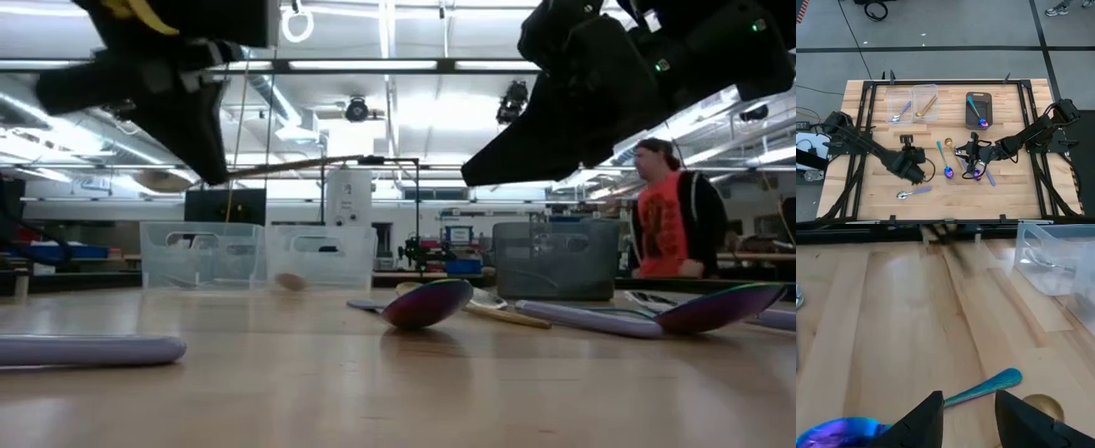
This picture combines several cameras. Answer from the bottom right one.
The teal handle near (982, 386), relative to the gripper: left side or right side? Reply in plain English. It's right for the teal handle near (982, 386).
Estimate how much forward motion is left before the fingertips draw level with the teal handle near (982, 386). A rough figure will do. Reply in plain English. 12cm along the approach axis.
